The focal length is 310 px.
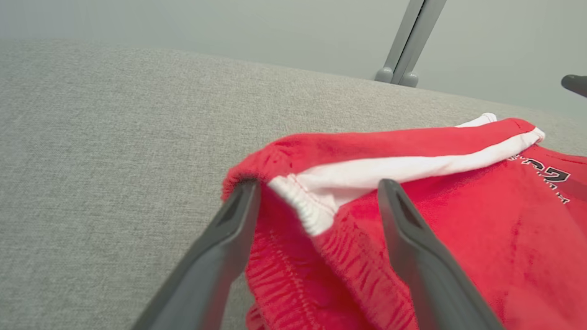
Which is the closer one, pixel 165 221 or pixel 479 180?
pixel 165 221

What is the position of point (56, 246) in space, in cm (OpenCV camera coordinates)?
(-11.3, 3.9, 14.5)

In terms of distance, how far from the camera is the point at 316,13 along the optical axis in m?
0.62

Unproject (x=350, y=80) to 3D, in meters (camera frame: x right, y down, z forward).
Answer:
(0.063, -0.094, 0.334)

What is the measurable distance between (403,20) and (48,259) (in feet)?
2.31

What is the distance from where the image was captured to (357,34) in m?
0.65

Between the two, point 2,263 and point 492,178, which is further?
point 492,178

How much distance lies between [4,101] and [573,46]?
1017 millimetres

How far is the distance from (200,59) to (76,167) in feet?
0.55

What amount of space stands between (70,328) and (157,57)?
0.801 feet

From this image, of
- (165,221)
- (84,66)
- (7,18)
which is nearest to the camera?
(165,221)

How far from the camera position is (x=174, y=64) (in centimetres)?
28.8

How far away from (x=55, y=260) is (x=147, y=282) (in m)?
0.04

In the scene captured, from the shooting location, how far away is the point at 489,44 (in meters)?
0.67

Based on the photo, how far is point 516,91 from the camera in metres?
0.76

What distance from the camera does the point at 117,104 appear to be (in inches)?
8.97

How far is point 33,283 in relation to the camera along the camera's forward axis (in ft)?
0.43

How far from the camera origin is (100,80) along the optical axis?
0.25 metres

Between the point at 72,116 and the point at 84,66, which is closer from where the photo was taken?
the point at 72,116

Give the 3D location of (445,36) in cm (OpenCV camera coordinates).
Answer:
(34.1, -28.8, 66.0)

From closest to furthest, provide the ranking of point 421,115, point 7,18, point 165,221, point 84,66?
point 165,221 → point 84,66 → point 421,115 → point 7,18

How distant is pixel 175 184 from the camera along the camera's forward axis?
0.594ft

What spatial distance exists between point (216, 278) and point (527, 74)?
3.047 feet
